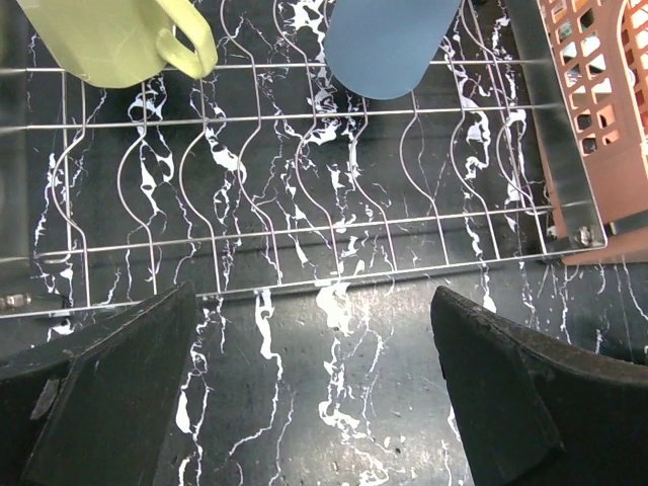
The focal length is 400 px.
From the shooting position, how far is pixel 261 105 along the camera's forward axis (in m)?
0.33

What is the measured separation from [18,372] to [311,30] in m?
0.35

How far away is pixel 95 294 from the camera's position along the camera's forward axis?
278mm

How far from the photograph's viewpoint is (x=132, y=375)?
99 millimetres

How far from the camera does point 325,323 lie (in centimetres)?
29.7

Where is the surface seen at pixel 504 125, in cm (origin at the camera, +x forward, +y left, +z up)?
(35.6, -17.0, 10.9)

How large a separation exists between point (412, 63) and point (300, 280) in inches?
6.70

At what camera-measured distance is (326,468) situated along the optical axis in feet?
0.91

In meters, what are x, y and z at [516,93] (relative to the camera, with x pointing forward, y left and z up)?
(0.366, -0.186, 0.141)

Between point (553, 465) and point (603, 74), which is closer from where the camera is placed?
point (553, 465)

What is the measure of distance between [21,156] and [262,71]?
0.640 feet

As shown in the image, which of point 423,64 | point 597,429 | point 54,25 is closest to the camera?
point 597,429

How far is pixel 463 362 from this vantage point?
116mm

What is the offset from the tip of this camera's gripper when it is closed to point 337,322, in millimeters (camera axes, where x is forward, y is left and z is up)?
(149, -18, -39)

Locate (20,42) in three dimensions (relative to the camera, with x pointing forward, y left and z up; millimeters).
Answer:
(305, 230, 158)

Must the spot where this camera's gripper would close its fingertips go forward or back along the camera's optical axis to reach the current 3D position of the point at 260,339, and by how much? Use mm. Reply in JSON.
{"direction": "forward", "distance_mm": 139}

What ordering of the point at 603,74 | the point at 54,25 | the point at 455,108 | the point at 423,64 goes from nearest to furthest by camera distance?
the point at 54,25, the point at 423,64, the point at 603,74, the point at 455,108

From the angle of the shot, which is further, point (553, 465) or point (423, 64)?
point (423, 64)

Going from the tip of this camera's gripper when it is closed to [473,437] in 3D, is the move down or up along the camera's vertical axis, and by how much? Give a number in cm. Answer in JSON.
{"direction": "down", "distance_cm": 3.4}

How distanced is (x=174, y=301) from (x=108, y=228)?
7.64 inches

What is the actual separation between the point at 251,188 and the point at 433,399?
21.2 centimetres

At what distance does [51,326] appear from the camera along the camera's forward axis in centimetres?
27.0

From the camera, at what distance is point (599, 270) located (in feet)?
1.11

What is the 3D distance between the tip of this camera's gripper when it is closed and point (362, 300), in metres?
0.16

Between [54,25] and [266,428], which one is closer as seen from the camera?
[54,25]

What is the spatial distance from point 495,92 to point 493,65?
5.7 centimetres

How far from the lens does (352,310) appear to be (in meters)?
0.30
